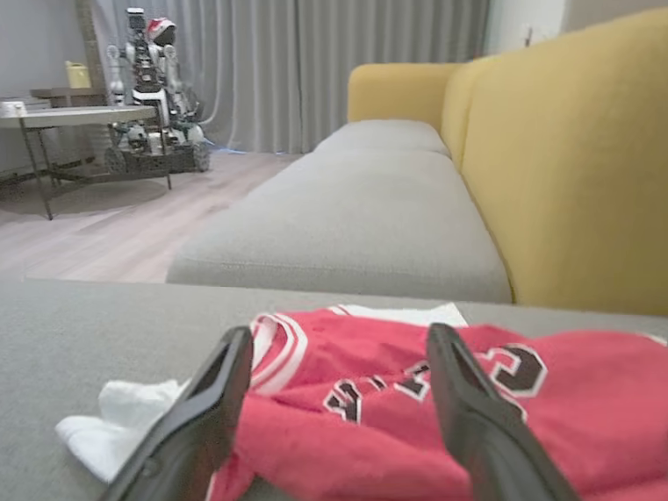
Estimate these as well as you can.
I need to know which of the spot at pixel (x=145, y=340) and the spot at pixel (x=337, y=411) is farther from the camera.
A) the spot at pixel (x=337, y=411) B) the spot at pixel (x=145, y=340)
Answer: B
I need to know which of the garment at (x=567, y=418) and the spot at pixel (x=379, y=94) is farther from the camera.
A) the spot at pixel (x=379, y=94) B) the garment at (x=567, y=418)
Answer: A
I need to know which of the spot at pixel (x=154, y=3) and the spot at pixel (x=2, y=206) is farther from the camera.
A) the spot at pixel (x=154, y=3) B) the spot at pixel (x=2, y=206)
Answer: A
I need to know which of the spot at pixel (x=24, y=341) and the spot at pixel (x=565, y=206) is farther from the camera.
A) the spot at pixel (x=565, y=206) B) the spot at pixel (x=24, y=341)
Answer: A
